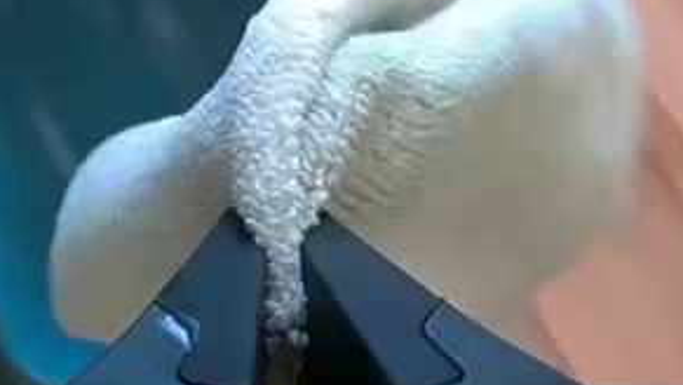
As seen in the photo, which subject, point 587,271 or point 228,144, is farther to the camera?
point 587,271

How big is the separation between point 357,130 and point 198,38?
0.31 meters

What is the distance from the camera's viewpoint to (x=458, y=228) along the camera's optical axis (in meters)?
0.13

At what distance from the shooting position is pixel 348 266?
8.7 centimetres

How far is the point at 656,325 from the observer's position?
38.2cm

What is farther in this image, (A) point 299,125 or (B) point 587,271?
(B) point 587,271

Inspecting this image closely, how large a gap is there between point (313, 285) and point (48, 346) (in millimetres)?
240

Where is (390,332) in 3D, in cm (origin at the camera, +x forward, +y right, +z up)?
(7.3, 0.4, -1.2)

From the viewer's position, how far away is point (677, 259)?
384 millimetres

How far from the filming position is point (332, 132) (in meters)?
0.11

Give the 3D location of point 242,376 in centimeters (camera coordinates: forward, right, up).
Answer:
(6.3, -0.8, -1.5)

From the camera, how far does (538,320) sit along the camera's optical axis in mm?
384

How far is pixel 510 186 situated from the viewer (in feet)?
0.44

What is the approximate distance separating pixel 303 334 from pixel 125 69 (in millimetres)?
336

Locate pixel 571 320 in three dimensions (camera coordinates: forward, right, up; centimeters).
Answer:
(38.3, 10.3, -5.8)

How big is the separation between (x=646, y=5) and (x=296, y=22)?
332mm

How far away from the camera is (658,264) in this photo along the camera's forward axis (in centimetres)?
38.4

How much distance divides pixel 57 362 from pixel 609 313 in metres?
0.25

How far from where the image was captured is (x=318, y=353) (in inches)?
3.42
